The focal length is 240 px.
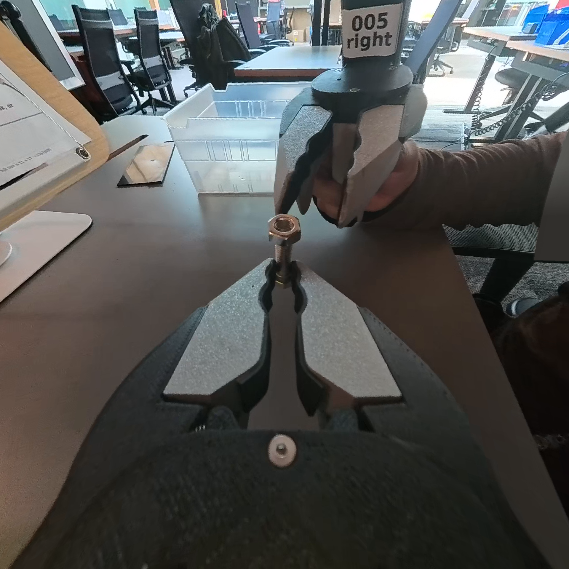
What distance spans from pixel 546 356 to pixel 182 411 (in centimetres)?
35.8

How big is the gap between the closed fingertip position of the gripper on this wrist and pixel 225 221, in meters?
0.200

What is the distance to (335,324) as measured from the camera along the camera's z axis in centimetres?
8.7

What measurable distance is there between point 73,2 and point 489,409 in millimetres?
7744

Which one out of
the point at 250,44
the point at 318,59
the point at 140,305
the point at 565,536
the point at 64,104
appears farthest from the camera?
the point at 250,44

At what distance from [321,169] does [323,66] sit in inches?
62.49

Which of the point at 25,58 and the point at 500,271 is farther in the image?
the point at 500,271

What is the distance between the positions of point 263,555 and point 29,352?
26.9 cm

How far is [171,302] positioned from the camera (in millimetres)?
234

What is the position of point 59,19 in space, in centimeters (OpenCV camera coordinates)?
(-379.9, -447.9, 402.9)

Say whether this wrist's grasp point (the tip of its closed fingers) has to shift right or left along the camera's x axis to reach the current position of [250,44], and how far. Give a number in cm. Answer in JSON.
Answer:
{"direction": "left", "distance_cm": 34.8}

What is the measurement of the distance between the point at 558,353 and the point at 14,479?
1.496 ft

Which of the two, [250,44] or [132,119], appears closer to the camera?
[132,119]

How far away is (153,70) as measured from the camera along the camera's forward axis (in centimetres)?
293.4

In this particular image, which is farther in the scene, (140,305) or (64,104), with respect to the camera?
(64,104)

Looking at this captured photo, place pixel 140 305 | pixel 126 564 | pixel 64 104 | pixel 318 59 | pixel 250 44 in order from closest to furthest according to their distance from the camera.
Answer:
pixel 126 564
pixel 140 305
pixel 64 104
pixel 318 59
pixel 250 44

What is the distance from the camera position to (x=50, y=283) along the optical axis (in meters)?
0.254

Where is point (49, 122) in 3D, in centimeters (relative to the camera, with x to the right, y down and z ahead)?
(-24.6, -17.0, 25.0)

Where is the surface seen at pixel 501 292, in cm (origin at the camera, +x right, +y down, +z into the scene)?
(41.8, 1.5, 46.0)

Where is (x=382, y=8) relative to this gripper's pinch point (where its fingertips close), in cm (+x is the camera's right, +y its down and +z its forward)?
(6.5, -16.6, 0.4)

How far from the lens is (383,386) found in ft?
0.219

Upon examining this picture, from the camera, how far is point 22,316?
0.227 m

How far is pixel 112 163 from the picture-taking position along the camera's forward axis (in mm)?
459

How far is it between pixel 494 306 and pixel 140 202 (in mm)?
585

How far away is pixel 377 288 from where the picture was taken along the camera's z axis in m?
0.239

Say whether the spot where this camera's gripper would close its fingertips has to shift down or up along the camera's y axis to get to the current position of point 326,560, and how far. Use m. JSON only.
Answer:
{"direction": "down", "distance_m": 0.058}

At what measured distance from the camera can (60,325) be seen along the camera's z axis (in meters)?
0.219
